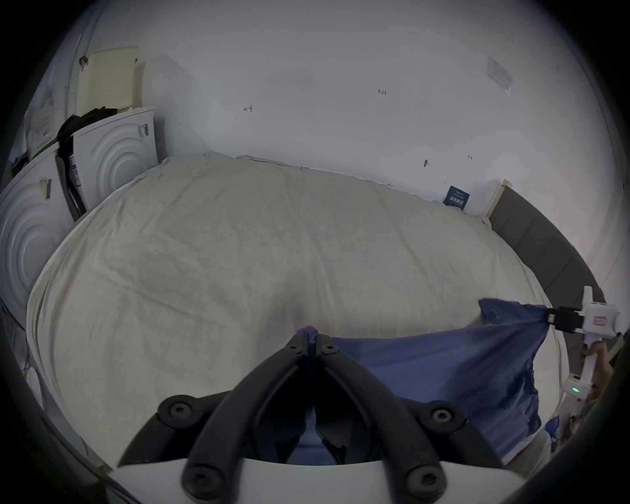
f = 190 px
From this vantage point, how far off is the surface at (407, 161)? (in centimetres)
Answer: Close to 83.7 cm.
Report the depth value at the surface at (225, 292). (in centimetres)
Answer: Roughly 27.5 cm from the viewpoint.
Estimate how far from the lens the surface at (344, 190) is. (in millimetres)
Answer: Roughly 670 mm from the viewpoint.
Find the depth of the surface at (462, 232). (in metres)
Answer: It's 0.635 m away.
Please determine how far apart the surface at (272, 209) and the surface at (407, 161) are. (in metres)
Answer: Roughly 0.795 m.
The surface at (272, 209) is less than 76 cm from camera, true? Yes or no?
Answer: Yes
